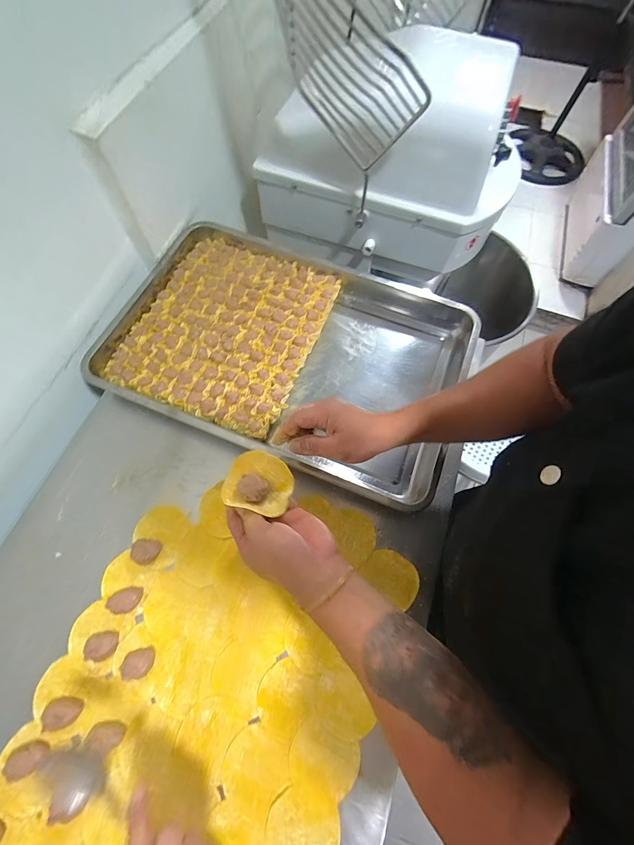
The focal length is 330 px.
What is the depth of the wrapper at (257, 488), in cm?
39.6
